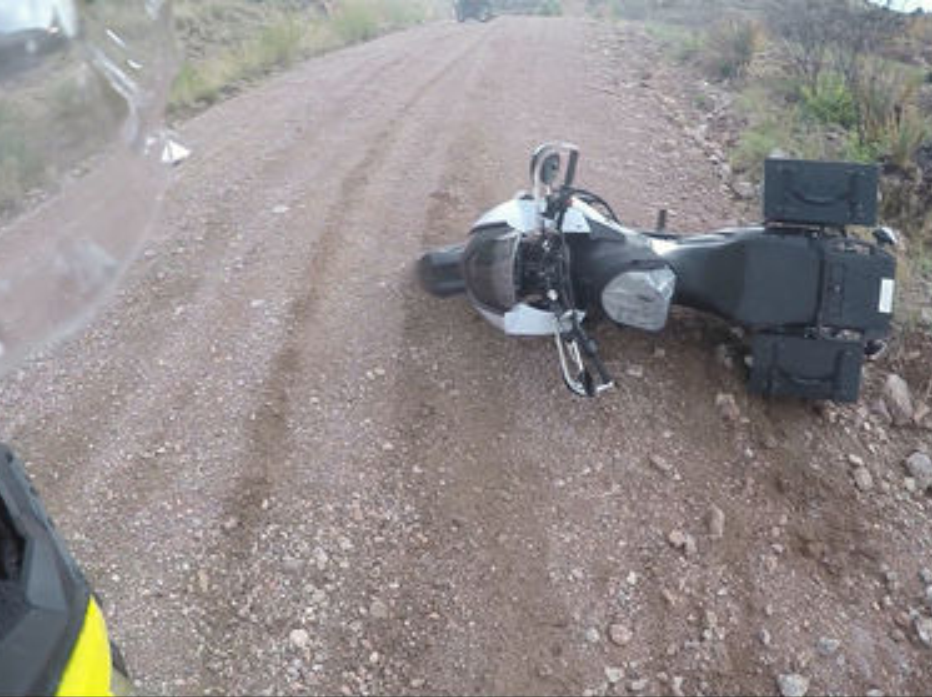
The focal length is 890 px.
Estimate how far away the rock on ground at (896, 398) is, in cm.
352.0
